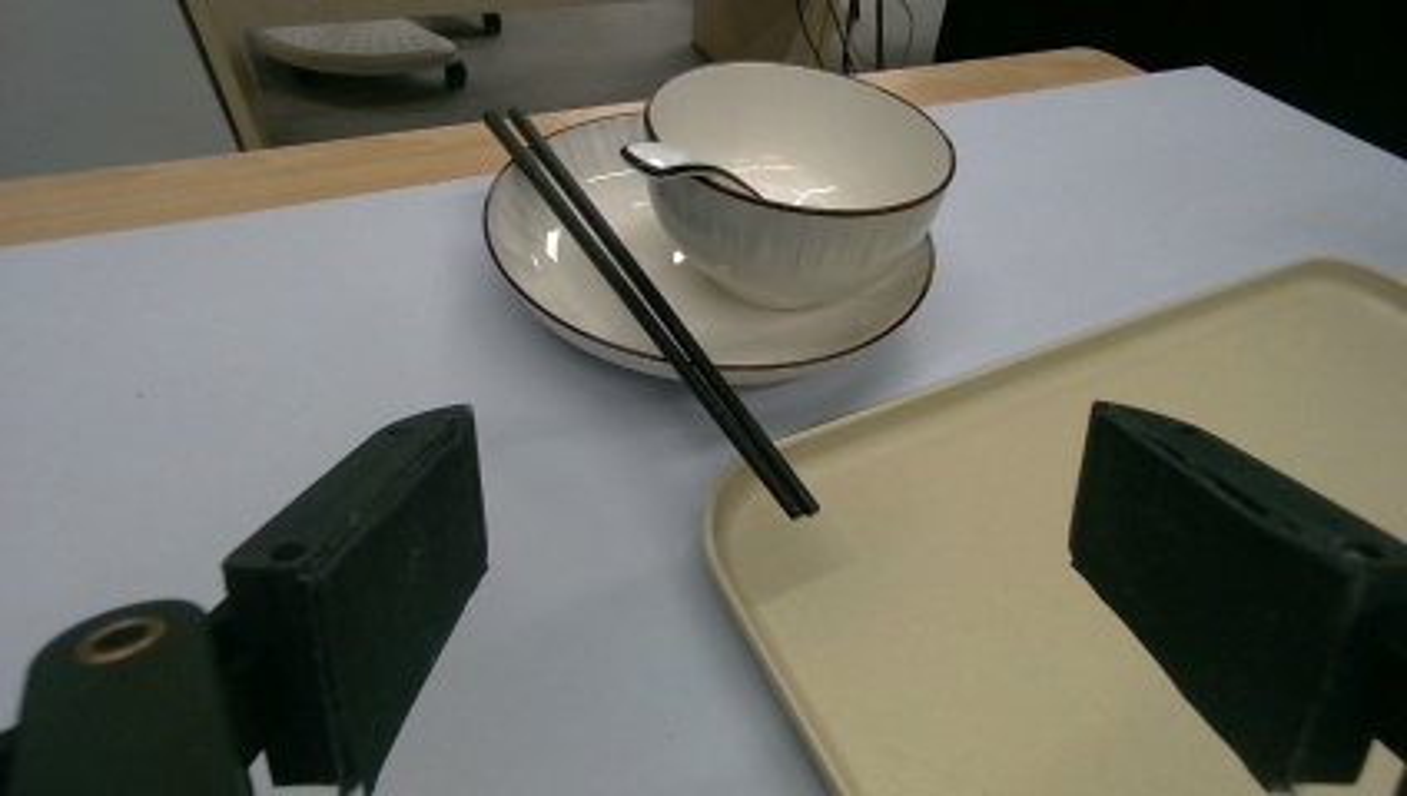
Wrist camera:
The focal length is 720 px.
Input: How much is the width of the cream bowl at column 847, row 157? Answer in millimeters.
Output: 108 mm
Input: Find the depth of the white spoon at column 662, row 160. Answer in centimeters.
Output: 20.7 cm
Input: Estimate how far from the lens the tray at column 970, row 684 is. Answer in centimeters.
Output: 19.7 cm
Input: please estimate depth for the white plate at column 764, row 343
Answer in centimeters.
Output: 27.6 cm
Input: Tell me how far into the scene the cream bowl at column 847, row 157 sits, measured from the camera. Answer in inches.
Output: 11.9 in
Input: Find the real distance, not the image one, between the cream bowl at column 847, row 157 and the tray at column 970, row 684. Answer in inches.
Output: 8.2 in
